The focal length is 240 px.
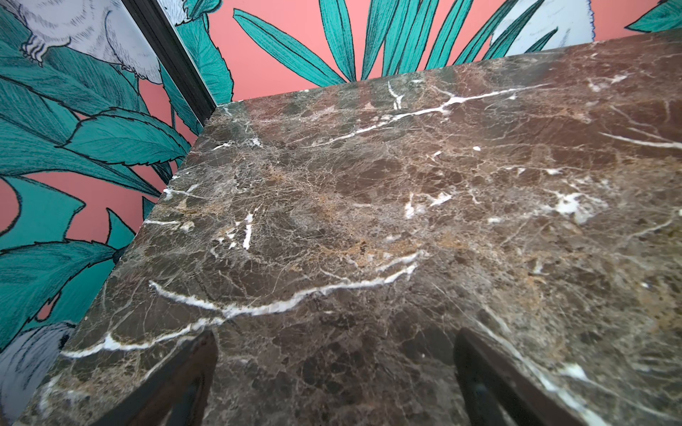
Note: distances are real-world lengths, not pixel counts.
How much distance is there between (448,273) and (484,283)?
22 millimetres

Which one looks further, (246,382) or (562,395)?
(246,382)

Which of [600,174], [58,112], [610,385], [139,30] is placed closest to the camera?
[610,385]

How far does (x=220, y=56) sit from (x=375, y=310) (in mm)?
439

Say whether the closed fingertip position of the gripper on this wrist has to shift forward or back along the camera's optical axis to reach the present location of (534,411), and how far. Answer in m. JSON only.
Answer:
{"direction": "back", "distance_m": 0.035}

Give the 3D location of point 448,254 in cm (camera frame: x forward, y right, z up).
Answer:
(17.8, 8.4, -3.3)

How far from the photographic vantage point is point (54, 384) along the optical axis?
0.172m

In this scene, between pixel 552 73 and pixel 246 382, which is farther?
pixel 552 73

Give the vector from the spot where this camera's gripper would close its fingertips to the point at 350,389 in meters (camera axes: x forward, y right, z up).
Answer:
(0.045, 0.009, -0.049)

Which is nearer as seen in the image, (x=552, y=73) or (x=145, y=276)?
(x=145, y=276)

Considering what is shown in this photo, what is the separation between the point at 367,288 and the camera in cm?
17.4

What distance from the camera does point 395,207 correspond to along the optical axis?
0.695 feet

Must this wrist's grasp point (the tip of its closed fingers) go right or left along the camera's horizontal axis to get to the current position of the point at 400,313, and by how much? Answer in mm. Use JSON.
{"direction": "right", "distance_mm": 44}

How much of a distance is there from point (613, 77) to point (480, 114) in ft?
0.475

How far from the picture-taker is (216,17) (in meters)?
0.360

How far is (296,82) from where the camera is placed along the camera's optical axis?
16.36 inches

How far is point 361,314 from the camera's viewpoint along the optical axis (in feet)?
0.538

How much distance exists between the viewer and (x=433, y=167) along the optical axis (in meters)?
0.232

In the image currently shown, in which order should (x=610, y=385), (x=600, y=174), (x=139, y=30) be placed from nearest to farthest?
(x=610, y=385) < (x=600, y=174) < (x=139, y=30)

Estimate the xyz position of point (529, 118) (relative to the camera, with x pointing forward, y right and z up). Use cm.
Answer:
(24.7, 20.0, 8.5)

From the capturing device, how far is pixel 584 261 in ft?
0.516

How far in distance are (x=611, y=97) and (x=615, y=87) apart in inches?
0.76

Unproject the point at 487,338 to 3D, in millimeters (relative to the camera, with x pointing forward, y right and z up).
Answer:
(142, 90, -73)

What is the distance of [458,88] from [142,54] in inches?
17.79

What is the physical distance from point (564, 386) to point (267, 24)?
0.474 meters

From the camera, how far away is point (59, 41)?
254mm

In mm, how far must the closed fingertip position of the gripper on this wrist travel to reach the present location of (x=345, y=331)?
70
